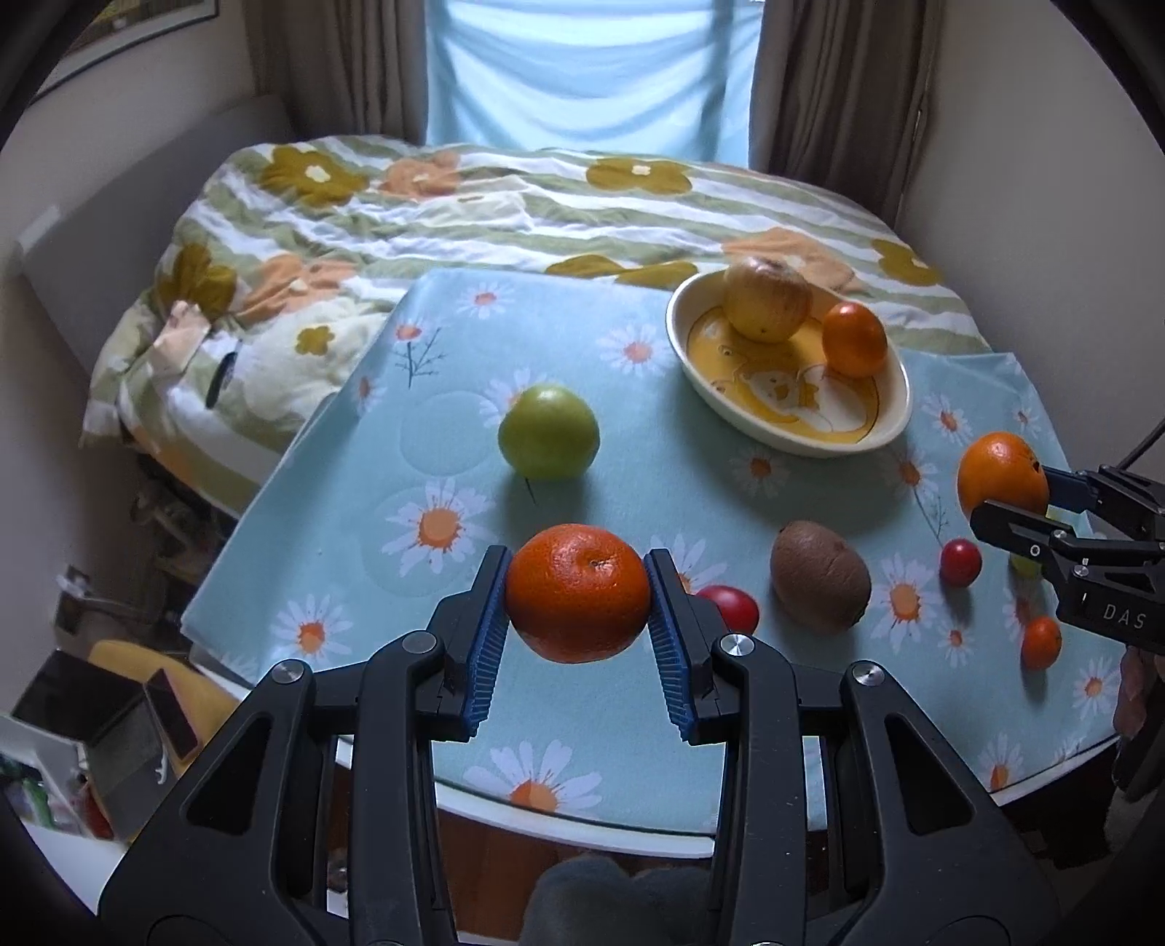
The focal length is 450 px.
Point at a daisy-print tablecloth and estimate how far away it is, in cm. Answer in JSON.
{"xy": [641, 728], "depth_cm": 18.1}
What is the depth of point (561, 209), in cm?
86.5
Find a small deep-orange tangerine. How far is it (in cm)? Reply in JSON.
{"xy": [578, 604], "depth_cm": 9.5}
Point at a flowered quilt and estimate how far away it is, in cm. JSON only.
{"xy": [436, 212], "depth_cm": 88.9}
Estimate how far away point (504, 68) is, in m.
1.101
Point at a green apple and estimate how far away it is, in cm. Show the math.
Position in the image: (548, 430)
Edges: (526, 480), (572, 392)
Span in pixels = sqrt((572 - 526)**2 + (480 - 392)**2) = 99 px
Real span ~ 5.5 cm
Distance = focal length * real span / span in pixels = 450 * 5.5 / 99 = 25.0 cm
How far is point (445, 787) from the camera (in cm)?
15.8
